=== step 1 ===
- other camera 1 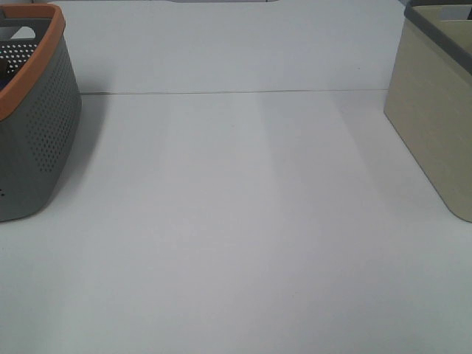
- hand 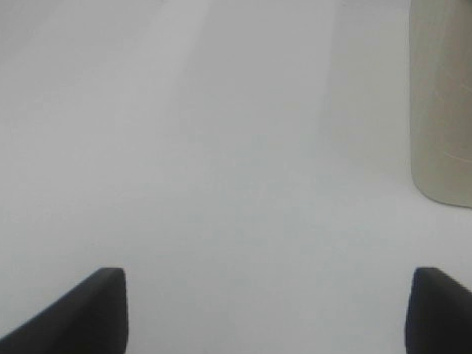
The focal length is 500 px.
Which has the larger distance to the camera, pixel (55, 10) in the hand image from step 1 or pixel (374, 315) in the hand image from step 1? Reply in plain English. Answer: Pixel (55, 10) in the hand image from step 1, by depth.
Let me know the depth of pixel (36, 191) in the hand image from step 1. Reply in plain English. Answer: Close to 44.5 cm.
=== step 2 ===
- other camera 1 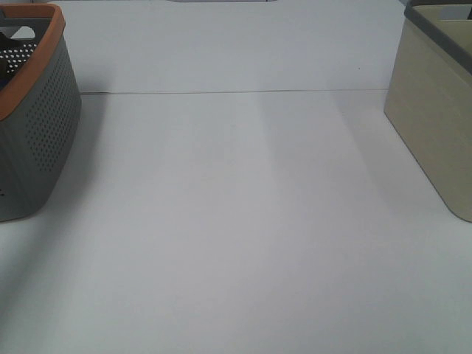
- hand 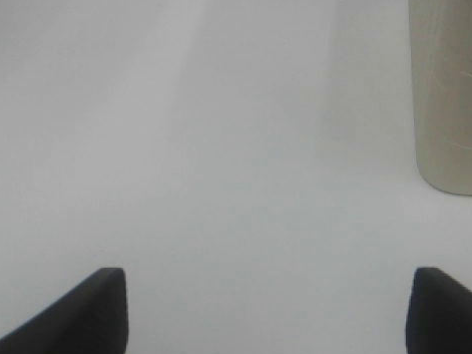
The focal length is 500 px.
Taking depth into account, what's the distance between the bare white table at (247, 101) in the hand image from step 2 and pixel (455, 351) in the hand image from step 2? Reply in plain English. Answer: About 42.7 cm.
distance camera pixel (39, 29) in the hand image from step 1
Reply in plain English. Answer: Around 59.1 cm.
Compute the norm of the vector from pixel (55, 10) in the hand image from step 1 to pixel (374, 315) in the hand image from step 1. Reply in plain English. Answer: Roughly 50.2 cm.
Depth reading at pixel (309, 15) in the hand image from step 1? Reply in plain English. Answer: 59.6 cm from the camera.
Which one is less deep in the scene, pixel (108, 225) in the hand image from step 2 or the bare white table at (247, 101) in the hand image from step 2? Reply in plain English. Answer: Pixel (108, 225) in the hand image from step 2 is nearer.
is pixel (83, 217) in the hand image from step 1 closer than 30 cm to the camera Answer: nope
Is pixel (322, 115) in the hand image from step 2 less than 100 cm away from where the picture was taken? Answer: yep
